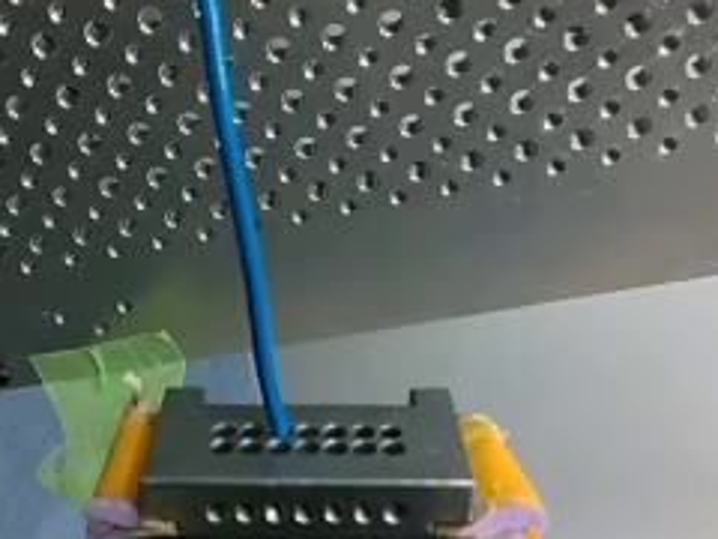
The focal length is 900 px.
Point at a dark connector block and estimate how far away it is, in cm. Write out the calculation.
Position in the image: (309, 477)
Edge pixels: (144, 465), (467, 461)
Apparent size = sqrt((467 - 144)^2 + (465 - 461)^2) = 323 px
True size: about 4.0 cm
Depth = focal length * true size / apparent size = 900 * 4.0 / 323 = 11.1 cm
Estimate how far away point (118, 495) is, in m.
0.11
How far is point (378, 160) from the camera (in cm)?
34.4
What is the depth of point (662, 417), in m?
0.53
